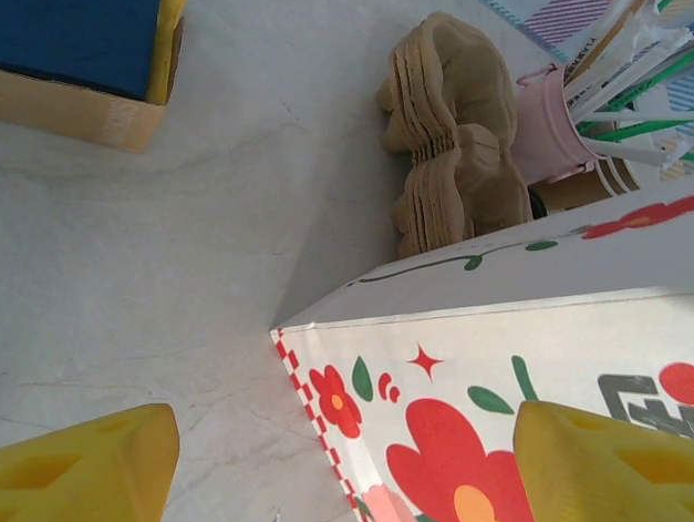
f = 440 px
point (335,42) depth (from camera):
0.38 meters
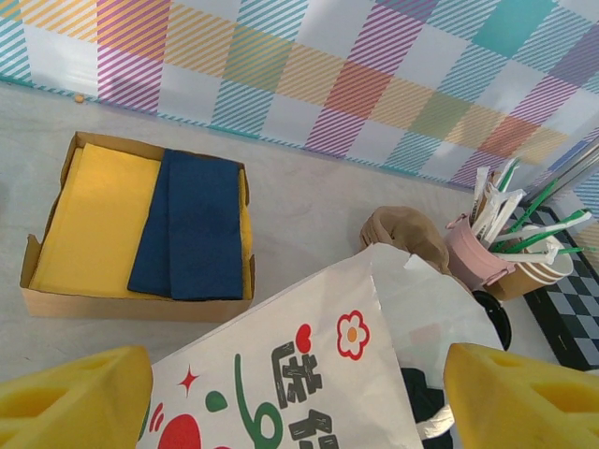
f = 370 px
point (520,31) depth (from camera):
0.57 meters
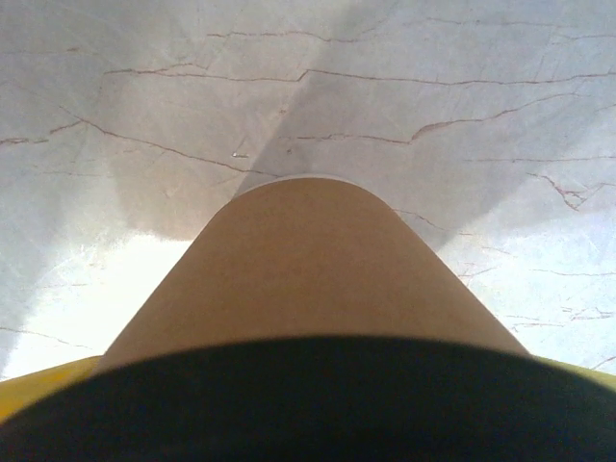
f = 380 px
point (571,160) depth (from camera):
0.11 meters
